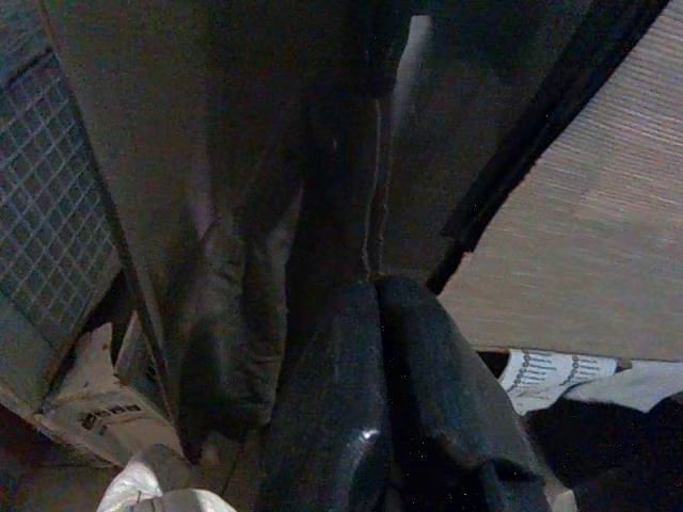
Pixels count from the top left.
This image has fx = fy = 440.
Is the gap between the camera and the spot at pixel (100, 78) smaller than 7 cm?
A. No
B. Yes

A. No

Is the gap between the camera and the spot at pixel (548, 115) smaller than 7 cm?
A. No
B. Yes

A. No

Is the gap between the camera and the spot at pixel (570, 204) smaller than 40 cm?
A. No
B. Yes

B. Yes

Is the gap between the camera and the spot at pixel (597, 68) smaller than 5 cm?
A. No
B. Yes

A. No

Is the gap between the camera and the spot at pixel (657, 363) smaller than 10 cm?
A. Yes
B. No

B. No

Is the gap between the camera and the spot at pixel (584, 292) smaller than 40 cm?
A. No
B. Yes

B. Yes

